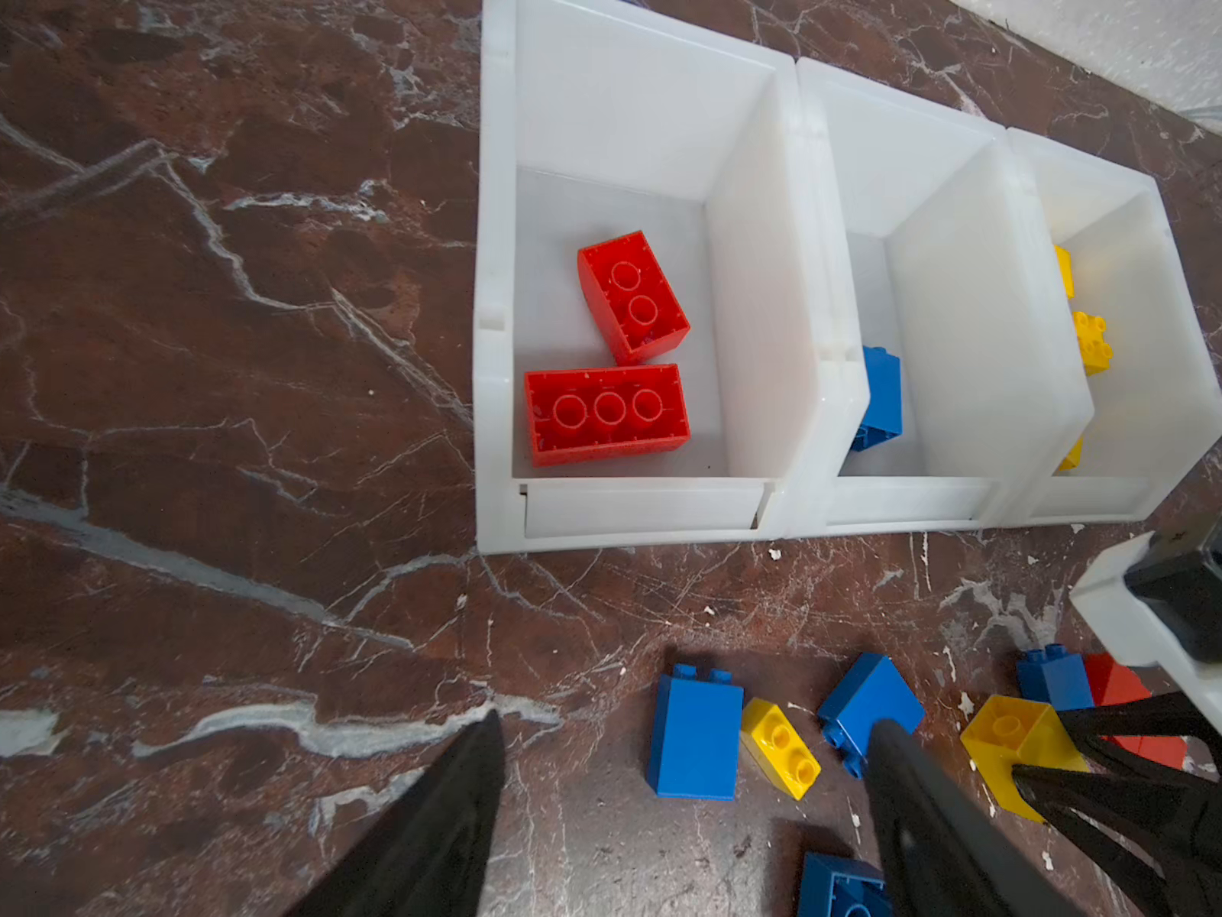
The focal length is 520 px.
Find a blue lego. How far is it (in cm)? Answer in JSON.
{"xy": [698, 704], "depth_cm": 20.0}
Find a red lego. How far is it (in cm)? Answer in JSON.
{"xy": [642, 322], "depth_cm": 23.0}
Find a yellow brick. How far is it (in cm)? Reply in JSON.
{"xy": [770, 737], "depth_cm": 20.0}
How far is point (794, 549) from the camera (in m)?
0.249
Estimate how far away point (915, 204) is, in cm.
28.8
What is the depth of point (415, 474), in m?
0.199
